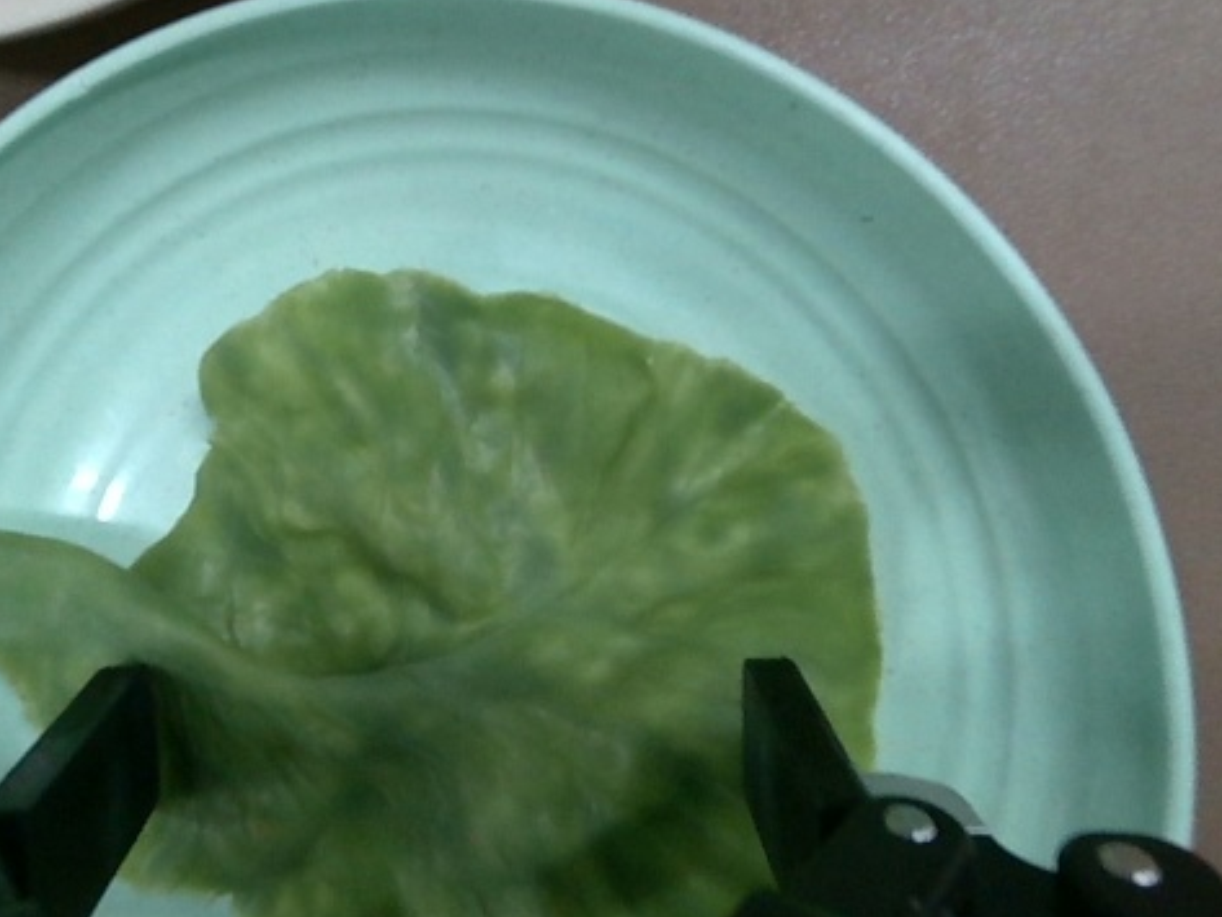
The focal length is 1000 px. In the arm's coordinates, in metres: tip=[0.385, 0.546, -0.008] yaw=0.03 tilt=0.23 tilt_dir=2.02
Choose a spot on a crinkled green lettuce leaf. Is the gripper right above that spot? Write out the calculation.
Crinkled green lettuce leaf: pixel (512, 595)
Going straight down, the gripper lands at: (451, 675)
Gap right in the image ≈ 0.012 m
Gap up in the image ≈ 0.017 m
Image right, in the arm's axes = (cos(yaw), sin(yaw)) = (cos(0.03), sin(0.03)) = (1.000, 0.030)
Image up, in the arm's axes = (-sin(yaw), cos(yaw)) = (-0.030, 1.000)
Move = gap right × image right + gap up × image up = 0.012 × (1.000, 0.030) + 0.017 × (-0.030, 1.000) = (0.011, 0.017) m
Target = tip + move = (0.385, 0.546) + (0.011, 0.017) = (0.396, 0.563) m
Distance to move = √(0.011² + 0.017²) = 0.02025 m
Lined up (within 0.02 m)? 0.02025 ≥ 0.02, so no
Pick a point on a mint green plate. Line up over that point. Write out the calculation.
Mint green plate: pixel (977, 437)
Going straight down, the gripper lands at: (451, 675)
Gap right in the image ≈ 0.078 m
Gap up in the image ≈ 0.039 m
Image right, in the arm's axes = (cos(yaw), sin(yaw)) = (cos(0.03), sin(0.03)) = (1.000, 0.030)
Image up, in the arm's axes = (-sin(yaw), cos(yaw)) = (-0.030, 1.000)
Move = gap right × image right + gap up × image up = 0.078 × (1.000, 0.030) + 0.039 × (-0.030, 1.000) = (0.077, 0.041) m
Target = tip + move = (0.385, 0.546) + (0.077, 0.041) = (0.462, 0.587) m
Distance to move = √(0.077² + 0.041²) = 0.087 m
Lined up before the move (within 0.02 m)? 0.087 ≥ 0.02, so no
